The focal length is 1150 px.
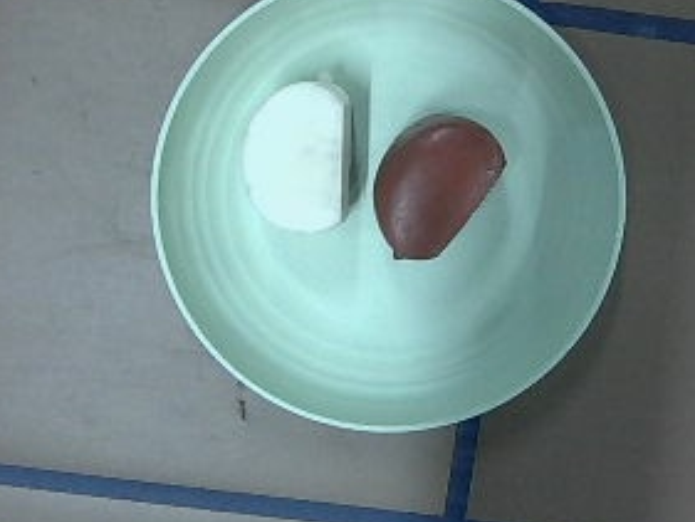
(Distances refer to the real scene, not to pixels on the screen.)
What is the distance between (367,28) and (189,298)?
0.139m

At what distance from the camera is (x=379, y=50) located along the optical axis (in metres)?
0.492

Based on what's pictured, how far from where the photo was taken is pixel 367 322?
20.38 inches

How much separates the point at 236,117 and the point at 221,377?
120 mm

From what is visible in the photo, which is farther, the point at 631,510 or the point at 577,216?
the point at 631,510

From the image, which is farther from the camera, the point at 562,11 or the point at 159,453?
the point at 159,453

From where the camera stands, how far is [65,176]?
51.5 centimetres

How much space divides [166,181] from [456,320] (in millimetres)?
141

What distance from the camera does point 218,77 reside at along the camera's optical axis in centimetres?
48.4

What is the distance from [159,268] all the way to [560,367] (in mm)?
186

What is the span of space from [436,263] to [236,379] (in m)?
0.106

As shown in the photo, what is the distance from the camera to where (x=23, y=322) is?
1.739 feet

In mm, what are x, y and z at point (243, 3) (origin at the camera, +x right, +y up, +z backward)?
(-45, 112, -495)

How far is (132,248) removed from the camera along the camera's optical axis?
1.709ft

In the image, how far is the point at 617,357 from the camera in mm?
521

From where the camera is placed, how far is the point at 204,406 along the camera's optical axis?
1.755ft

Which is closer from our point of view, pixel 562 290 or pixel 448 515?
pixel 562 290

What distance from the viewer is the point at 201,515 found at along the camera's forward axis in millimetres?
546

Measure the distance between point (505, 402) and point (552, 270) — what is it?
6.1 cm

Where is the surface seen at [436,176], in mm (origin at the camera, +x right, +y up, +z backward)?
(36, 34, -465)

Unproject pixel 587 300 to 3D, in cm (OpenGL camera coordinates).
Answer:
(10.3, -1.7, -49.2)
